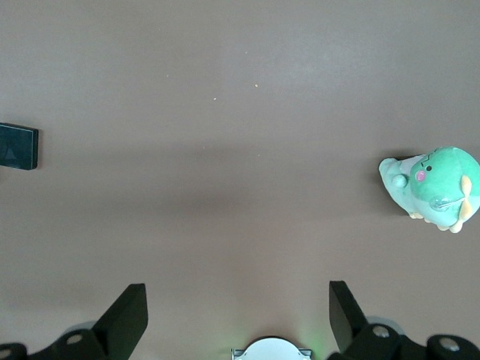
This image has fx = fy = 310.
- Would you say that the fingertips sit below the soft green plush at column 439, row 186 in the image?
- Yes.
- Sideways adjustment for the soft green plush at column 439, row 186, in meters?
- 0.281 m to the right.
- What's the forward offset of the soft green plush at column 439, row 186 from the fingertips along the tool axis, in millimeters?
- ~293 mm.
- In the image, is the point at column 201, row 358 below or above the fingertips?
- Below.
